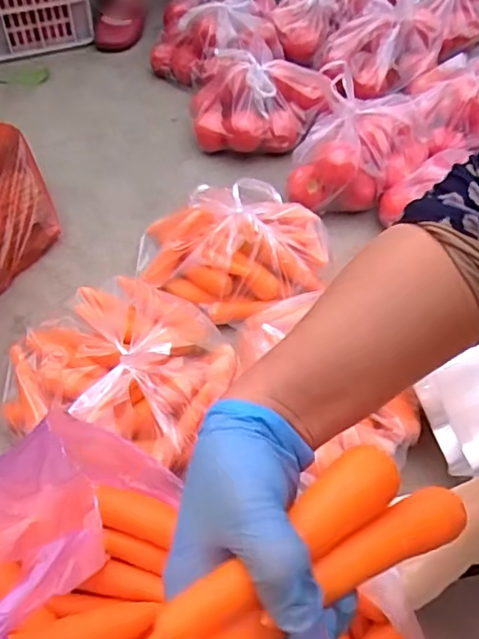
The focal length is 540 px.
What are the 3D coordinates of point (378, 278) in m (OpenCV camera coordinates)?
(0.080, -0.024, 0.318)

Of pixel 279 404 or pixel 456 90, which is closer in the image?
pixel 279 404

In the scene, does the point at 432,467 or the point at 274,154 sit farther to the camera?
the point at 274,154

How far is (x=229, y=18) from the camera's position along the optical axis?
3.228ft

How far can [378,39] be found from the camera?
3.273ft

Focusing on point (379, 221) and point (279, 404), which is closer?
point (279, 404)

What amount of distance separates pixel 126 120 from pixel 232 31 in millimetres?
248

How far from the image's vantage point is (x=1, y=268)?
742 millimetres

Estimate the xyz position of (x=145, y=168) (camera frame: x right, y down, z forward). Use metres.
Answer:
(-0.162, -0.259, 0.932)

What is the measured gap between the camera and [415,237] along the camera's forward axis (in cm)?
32.1

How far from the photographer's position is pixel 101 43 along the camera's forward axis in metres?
1.125

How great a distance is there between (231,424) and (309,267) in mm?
507

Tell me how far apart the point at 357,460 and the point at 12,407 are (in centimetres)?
47.6

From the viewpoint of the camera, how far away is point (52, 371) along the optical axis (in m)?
0.625

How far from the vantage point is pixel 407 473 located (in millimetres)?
620

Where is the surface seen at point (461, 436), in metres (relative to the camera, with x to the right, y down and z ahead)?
(0.243, 0.128, 0.603)

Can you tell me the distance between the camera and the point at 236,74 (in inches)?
35.98

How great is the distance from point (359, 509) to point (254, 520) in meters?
0.068

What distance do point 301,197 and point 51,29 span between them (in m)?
0.667

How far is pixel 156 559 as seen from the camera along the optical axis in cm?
41.3

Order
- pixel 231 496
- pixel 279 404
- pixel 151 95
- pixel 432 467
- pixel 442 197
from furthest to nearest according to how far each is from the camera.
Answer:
1. pixel 151 95
2. pixel 432 467
3. pixel 442 197
4. pixel 279 404
5. pixel 231 496

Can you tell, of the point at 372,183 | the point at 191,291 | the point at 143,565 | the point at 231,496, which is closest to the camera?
the point at 231,496

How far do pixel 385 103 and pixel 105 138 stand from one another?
0.474 m
